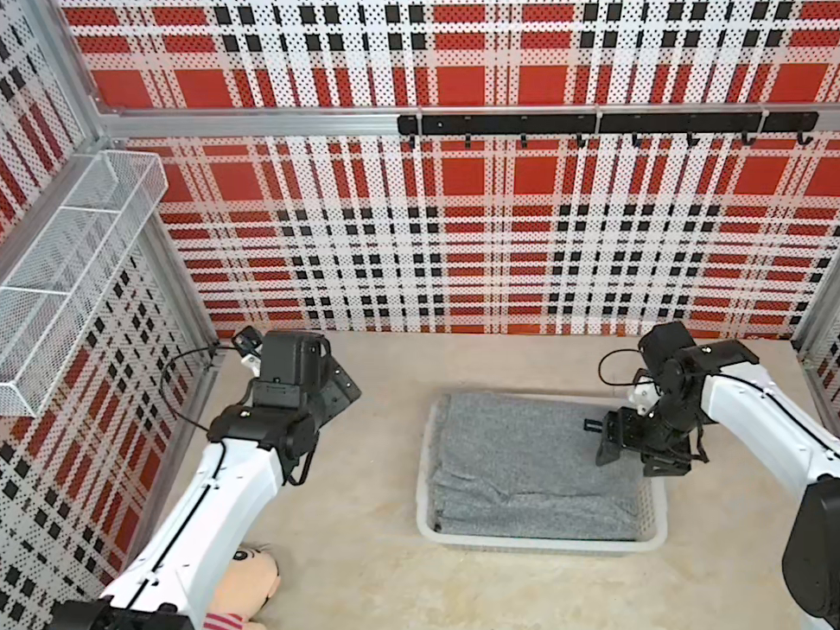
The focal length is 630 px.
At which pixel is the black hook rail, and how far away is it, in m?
(466, 126), 0.898 m
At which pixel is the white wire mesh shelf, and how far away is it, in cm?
(12, 359), 70.1 cm
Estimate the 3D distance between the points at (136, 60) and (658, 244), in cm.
85.2
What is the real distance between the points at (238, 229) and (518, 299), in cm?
52.1
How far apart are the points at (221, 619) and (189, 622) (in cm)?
41.3
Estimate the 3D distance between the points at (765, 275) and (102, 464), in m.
1.16
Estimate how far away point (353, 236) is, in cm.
110.9
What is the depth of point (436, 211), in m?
1.07
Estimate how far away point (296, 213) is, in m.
1.06
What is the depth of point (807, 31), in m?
0.84
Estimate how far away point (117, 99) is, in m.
0.90
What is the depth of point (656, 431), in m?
0.80
